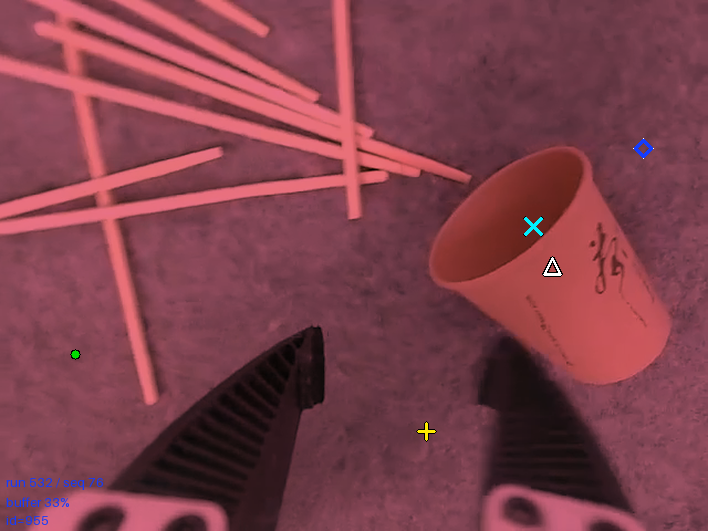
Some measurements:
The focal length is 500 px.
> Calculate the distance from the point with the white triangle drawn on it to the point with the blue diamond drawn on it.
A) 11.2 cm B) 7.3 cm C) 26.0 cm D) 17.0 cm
A
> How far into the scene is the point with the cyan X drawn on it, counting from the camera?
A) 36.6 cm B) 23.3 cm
B
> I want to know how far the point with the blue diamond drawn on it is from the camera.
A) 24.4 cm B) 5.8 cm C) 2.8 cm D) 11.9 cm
A
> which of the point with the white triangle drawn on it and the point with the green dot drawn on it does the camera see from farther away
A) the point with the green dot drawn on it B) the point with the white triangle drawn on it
A
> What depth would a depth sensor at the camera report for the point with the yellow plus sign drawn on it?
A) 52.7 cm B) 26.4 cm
B
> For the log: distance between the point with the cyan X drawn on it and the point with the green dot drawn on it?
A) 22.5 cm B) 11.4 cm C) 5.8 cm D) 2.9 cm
A
